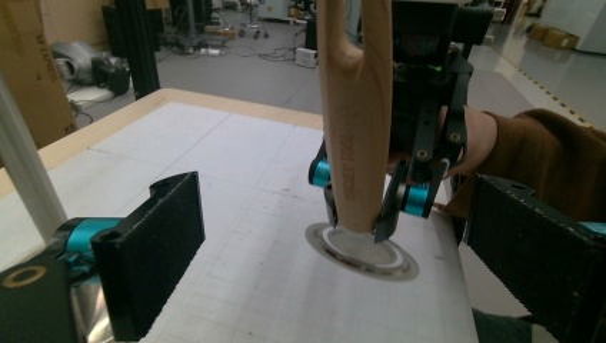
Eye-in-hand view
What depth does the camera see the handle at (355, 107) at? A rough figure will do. Looks like 0.1 m.
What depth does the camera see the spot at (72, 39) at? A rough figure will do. Looks like 2.4 m.
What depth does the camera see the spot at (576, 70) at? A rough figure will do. Looks like 3.6 m.
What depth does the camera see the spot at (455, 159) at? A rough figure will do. Looks like 0.2 m.
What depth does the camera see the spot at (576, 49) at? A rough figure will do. Looks like 4.1 m.
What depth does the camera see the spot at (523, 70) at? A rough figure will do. Looks like 3.4 m.
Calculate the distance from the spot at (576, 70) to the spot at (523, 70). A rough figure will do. Roughly 0.7 m in a straight line.
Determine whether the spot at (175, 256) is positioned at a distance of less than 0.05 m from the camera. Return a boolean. false
